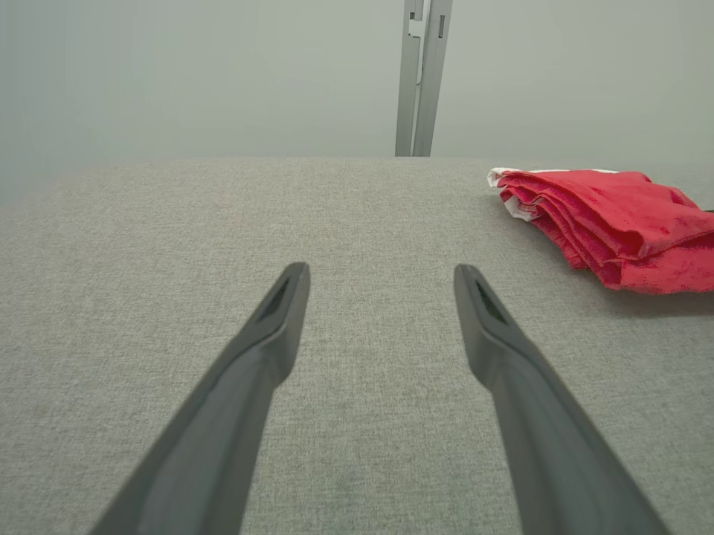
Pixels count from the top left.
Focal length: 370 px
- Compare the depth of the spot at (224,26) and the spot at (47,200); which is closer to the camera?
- the spot at (47,200)
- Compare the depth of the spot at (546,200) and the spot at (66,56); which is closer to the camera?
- the spot at (546,200)
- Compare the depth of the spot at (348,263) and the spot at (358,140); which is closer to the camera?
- the spot at (348,263)
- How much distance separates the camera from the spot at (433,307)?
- 23.5cm
